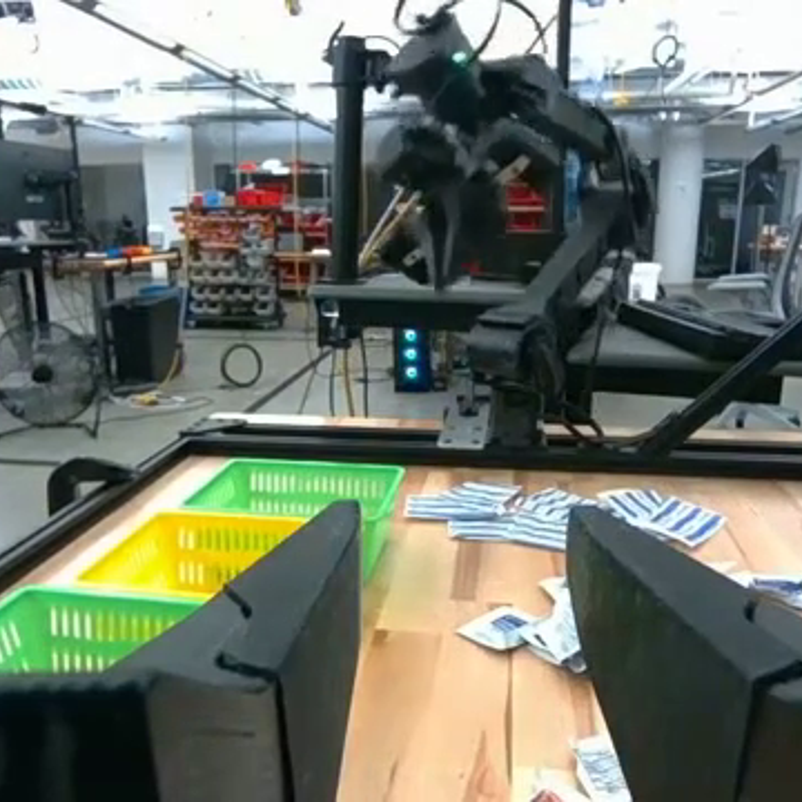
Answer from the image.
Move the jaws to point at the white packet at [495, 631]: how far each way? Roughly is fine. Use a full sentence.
Lining the jaws up with the white packet at [495, 631] requires a translation of 0.04 m to the right and 0.23 m down.
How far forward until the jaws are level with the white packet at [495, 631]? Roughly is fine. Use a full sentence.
Along the tool axis, the white packet at [495, 631] sits beyond the tool tip by 0.27 m.
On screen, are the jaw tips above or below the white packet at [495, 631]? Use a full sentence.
The jaw tips appear above the white packet at [495, 631] in the photo.
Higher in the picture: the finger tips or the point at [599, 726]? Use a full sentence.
The finger tips are higher in the picture.
